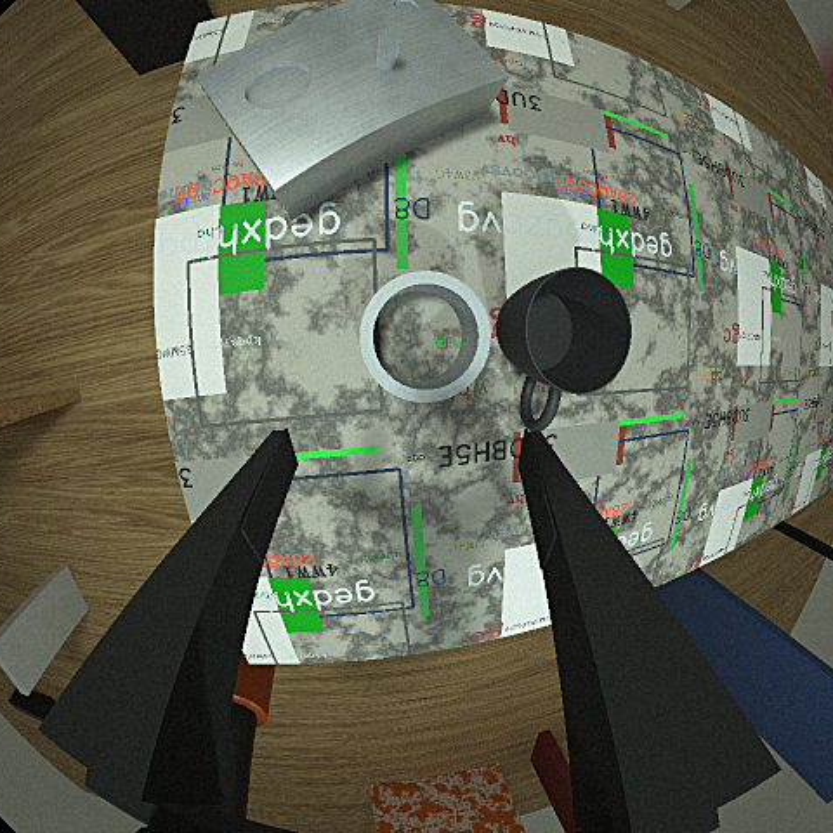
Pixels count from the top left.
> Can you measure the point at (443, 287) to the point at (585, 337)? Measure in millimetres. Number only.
142
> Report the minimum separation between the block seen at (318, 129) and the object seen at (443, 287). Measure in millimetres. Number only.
96
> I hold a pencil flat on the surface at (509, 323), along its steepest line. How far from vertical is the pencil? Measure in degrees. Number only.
6
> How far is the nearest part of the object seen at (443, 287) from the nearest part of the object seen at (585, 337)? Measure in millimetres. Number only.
15
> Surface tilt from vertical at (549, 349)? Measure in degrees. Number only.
90
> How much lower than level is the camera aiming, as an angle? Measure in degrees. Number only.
75
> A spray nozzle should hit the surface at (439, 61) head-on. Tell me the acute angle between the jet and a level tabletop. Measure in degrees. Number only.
90
